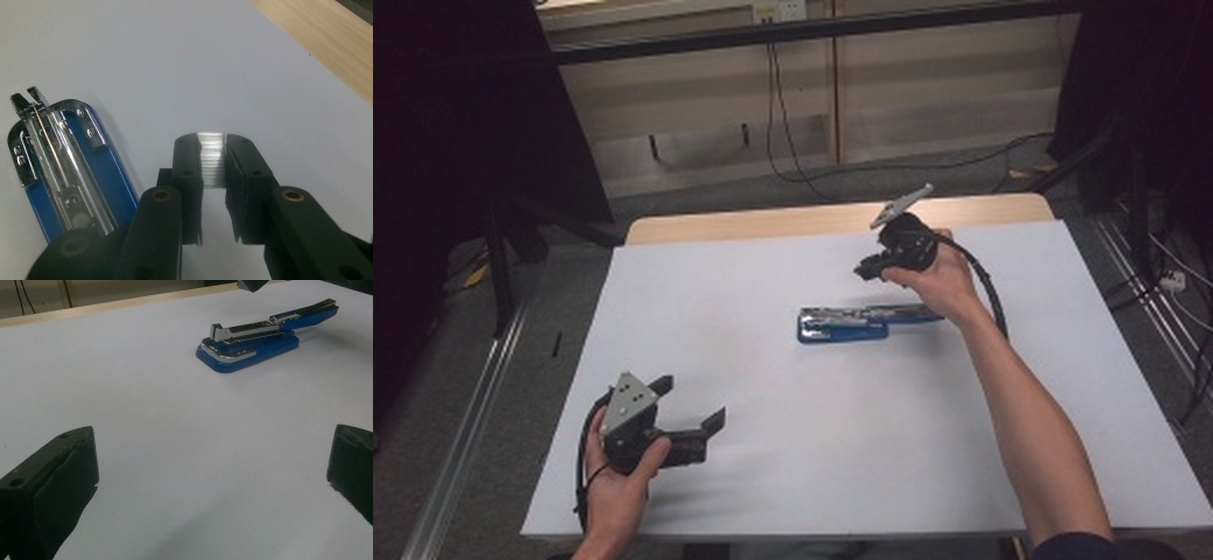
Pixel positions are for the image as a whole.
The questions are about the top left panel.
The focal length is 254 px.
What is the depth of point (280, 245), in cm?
6.3
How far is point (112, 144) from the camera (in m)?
0.168
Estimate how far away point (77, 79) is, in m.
0.198
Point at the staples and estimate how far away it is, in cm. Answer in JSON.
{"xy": [212, 158], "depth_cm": 10.1}
